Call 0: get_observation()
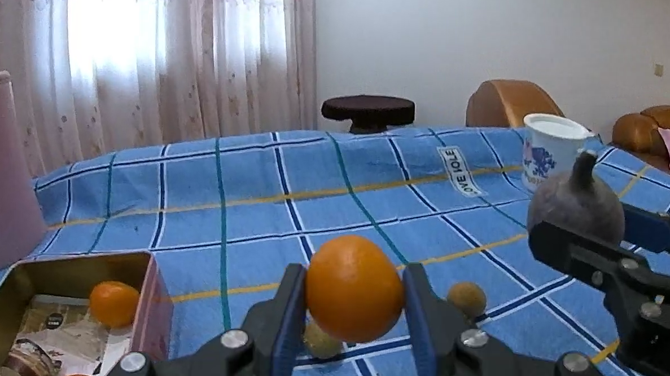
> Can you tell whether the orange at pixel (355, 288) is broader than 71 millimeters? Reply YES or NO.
NO
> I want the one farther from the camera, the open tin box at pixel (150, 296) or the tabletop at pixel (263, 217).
the tabletop
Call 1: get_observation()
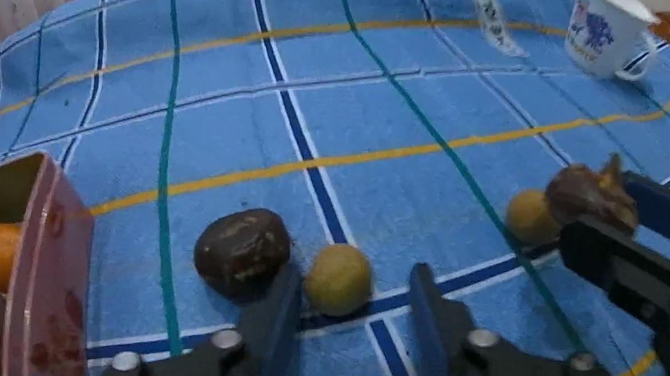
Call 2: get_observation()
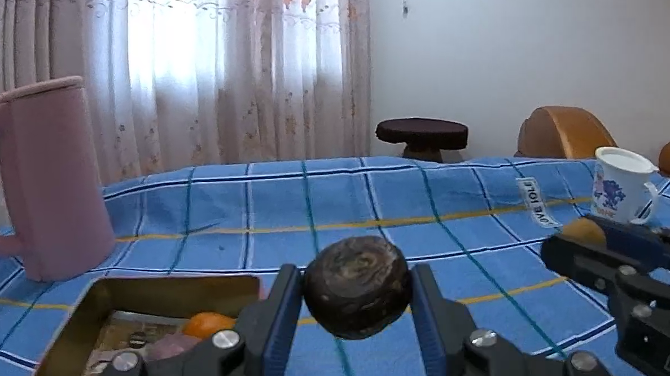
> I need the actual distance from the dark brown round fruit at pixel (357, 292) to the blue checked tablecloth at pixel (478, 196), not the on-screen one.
373 millimeters
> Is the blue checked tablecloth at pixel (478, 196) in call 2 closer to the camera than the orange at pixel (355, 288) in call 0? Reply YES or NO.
NO
